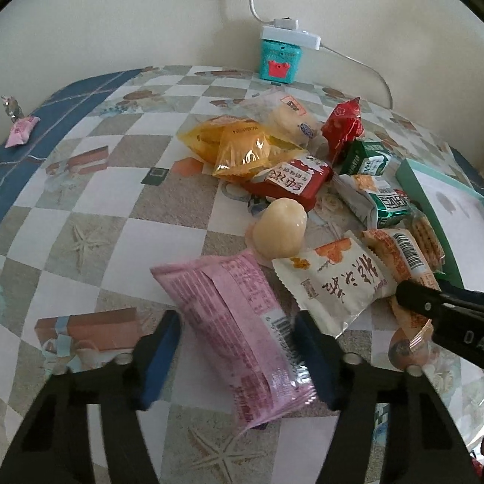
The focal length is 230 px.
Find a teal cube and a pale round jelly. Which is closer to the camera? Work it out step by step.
Teal cube: pixel (279, 61), depth: about 31.5 cm
Pale round jelly: pixel (281, 231), depth: about 14.3 cm
Depths: 14.3 < 31.5
Closer: pale round jelly
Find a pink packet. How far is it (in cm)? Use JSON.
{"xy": [233, 317], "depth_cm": 10.2}
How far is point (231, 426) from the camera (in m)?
0.106
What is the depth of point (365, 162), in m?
0.182
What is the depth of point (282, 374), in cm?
9.1
